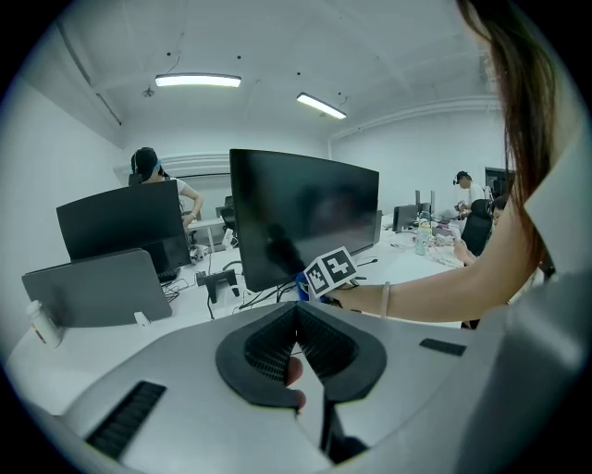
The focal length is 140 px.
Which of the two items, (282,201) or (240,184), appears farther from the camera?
(282,201)

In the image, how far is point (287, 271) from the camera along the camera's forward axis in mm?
400

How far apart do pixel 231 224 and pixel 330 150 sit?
346.8cm

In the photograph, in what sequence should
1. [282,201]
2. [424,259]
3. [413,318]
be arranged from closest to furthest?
[413,318], [282,201], [424,259]

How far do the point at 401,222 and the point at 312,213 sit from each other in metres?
1.230

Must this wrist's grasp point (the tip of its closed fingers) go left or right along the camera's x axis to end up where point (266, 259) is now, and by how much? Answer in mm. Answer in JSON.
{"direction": "left", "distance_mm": 81}

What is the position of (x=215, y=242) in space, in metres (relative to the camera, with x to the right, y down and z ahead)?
(-1.787, 0.176, 2.877)

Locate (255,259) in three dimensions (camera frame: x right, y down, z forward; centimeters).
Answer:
(-9.9, 6.4, 34.1)

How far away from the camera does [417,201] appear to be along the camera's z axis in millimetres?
1844

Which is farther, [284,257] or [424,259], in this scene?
[424,259]

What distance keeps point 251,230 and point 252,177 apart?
0.403 feet

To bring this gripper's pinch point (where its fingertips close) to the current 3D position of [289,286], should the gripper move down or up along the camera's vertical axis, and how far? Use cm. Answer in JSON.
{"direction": "down", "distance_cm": 15.6}

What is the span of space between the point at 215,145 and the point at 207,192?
1.043 m

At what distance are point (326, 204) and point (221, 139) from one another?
3.185m

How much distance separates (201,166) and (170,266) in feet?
9.330

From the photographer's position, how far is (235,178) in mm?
273

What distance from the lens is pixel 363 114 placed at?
2.567 metres

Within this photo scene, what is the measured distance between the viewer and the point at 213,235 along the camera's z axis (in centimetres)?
283.6

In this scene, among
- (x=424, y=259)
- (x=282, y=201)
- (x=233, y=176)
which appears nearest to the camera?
(x=233, y=176)

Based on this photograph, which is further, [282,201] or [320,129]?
[320,129]

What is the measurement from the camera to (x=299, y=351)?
11.19 inches

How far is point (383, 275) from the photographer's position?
1.845ft

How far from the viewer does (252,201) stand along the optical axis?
30.4cm

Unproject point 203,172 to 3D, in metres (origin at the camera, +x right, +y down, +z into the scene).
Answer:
(-1.985, -1.348, 2.593)

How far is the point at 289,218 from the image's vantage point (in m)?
0.364

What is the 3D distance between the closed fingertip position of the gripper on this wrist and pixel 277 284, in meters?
0.305

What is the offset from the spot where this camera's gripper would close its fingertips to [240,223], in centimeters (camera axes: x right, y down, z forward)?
(-13.0, -7.8, 19.3)
